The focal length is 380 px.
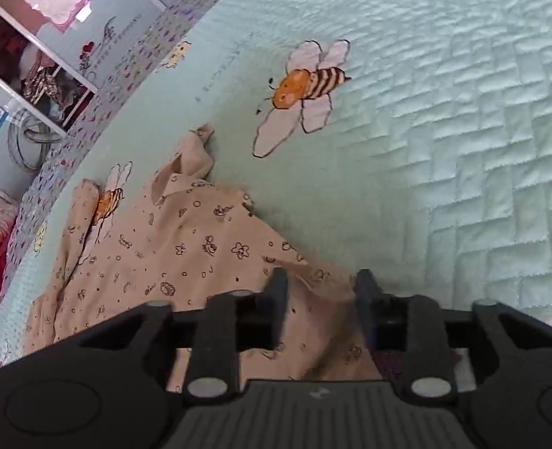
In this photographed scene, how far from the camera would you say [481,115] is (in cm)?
18.7

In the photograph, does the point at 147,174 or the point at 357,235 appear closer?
the point at 357,235

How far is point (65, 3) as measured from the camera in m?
1.75

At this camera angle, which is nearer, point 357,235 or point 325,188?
point 357,235

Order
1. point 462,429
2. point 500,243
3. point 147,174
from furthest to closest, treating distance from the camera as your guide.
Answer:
point 147,174 → point 500,243 → point 462,429

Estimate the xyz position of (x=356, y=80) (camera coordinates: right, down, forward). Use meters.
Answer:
(0.063, -0.114, 0.283)

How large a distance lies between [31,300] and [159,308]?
0.79 meters

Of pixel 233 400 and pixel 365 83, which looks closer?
pixel 233 400

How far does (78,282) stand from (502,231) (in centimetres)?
48.5

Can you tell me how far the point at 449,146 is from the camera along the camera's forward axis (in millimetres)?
194

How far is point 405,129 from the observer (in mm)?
222

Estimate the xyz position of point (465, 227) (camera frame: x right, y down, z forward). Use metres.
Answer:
(0.090, 0.003, 0.167)

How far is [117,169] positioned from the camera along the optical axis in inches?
23.86

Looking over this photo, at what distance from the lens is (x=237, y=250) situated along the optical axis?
0.25 m

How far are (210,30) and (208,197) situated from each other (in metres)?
0.51

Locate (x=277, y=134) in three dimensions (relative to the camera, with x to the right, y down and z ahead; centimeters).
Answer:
(0.0, -7.6, 31.8)

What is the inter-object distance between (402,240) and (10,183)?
9.264ft

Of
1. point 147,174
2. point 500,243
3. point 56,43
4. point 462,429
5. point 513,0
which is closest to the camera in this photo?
point 462,429

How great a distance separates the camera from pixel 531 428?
0.04 m

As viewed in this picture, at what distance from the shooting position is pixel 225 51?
534mm

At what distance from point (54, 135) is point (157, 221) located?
2371 mm

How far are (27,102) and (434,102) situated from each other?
2.58 m

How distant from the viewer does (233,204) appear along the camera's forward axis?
0.27 metres
